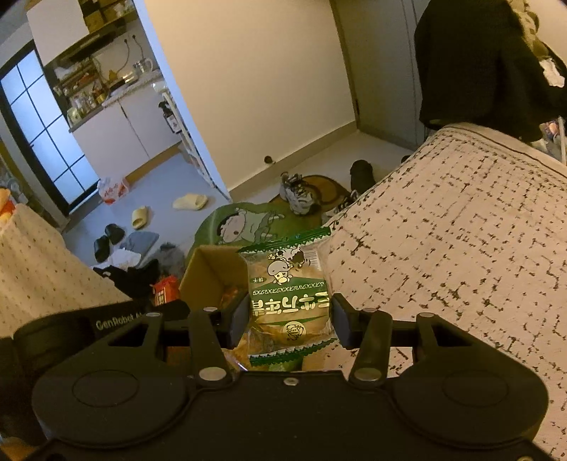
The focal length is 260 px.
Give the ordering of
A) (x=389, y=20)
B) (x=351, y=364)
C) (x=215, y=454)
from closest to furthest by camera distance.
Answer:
(x=215, y=454) → (x=351, y=364) → (x=389, y=20)

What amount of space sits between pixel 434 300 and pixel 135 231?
5.211 feet

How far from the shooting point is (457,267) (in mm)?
292

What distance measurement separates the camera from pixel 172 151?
2.078 metres

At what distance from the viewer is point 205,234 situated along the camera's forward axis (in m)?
1.211

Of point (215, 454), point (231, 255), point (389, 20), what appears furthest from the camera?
point (389, 20)

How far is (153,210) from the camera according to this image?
1531 mm

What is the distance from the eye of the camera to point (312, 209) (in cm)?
109.3

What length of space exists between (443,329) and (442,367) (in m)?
0.026

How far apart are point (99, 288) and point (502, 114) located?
1.063 metres

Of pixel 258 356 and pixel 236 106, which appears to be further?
pixel 236 106

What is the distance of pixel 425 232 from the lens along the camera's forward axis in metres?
0.347

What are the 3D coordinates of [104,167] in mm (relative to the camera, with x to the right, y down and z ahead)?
(-1609, -571, 1811)

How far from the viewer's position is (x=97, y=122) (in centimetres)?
160.0

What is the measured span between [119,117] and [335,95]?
1714 mm

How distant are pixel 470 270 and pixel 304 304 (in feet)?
0.902

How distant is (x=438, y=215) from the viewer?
35.9 cm

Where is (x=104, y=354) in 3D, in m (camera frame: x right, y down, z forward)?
(-0.051, 0.033, 0.053)

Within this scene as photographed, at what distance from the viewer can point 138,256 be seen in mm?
1239

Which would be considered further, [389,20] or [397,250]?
[389,20]

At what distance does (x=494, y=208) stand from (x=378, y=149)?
44.20 inches

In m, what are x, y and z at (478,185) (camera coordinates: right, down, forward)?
(0.318, -0.081, 0.362)

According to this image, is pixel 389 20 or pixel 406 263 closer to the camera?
pixel 406 263
